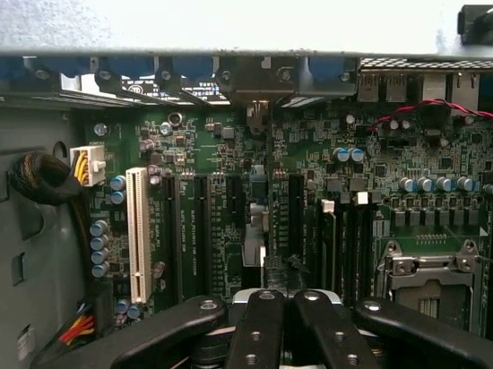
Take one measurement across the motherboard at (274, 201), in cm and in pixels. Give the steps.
Actual size: about 27.3 cm
Endpoints: (91, 200), (492, 204)
Size in pixels = sqrt((492 - 91)^2 + (204 - 200)^2) = 401 px
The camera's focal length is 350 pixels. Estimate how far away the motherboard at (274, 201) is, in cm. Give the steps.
Depth = focal length * actual size / size in pixels = 350 * 27.3 / 401 = 23.8 cm
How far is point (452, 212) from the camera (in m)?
0.24
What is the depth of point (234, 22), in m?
0.08
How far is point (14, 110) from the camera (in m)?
0.17
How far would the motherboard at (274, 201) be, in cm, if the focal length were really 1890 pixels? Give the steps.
Depth = focal length * actual size / size in pixels = 1890 * 27.3 / 401 = 128.7 cm
